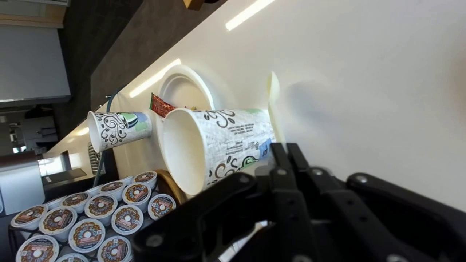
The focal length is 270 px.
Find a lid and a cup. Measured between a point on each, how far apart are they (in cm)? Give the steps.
Lid: pixel (39, 249), depth ≈ 39.1 cm
Cup: pixel (117, 127), depth ≈ 55.5 cm
Difference in the image plane ≈ 18.6 cm
Depth difference = 55.5 - 39.1 = 16.4 cm
Total distance = sqrt(difference in the image plane^2 + depth difference^2) = sqrt(18.6^2 + 16.4^2) = 24.8 cm
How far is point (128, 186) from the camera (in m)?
0.507
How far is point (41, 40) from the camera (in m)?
5.359
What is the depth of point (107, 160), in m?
0.887
